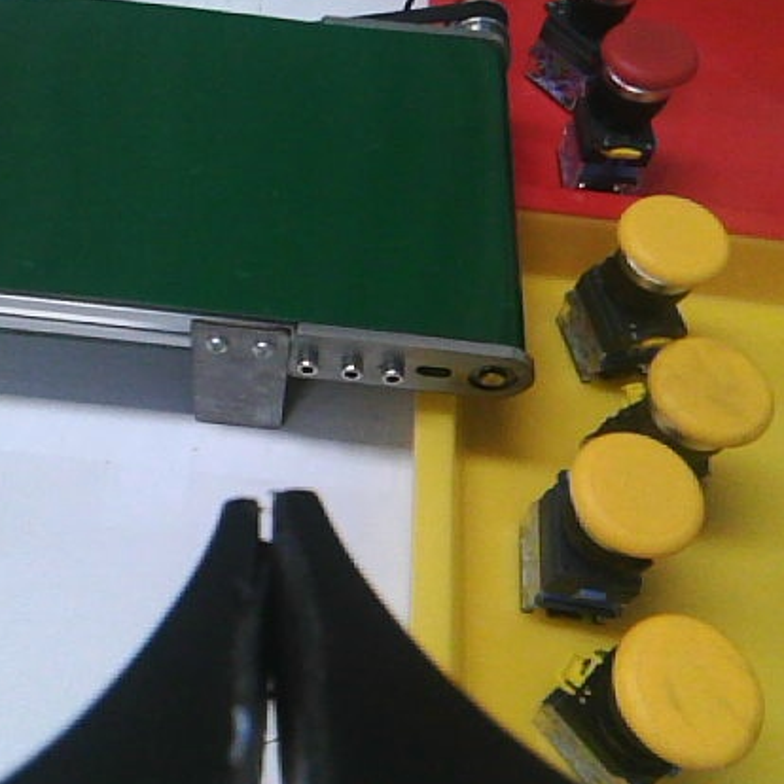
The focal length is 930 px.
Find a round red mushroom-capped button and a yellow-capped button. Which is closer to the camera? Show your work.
Round red mushroom-capped button: at (648, 55), depth ~ 37.5 cm
Yellow-capped button: at (686, 690), depth ~ 24.1 cm
Comparison: 24.1 < 37.5
Closer: yellow-capped button
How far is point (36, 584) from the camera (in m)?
0.323
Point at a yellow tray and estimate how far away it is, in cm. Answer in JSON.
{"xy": [779, 570], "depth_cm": 34.0}
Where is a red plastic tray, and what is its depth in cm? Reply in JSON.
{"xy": [771, 135], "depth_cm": 46.3}
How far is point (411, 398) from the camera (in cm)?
37.2
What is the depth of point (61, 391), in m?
0.366
